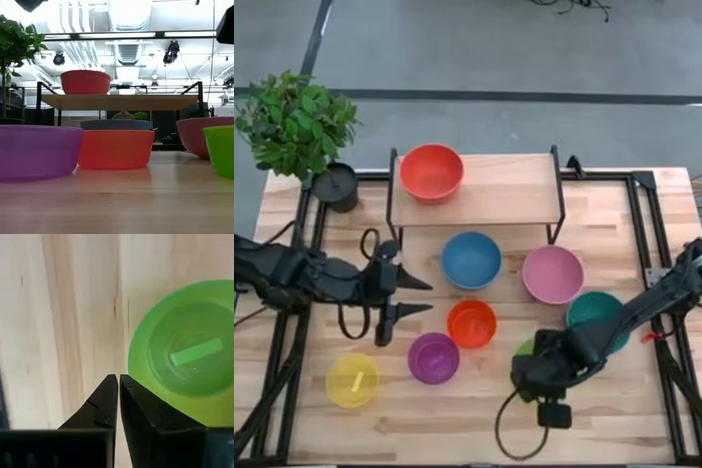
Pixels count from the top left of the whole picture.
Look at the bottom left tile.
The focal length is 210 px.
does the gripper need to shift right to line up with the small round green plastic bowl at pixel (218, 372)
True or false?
True
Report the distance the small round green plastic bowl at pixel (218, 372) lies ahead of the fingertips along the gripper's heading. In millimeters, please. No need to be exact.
I'd say 78 mm.
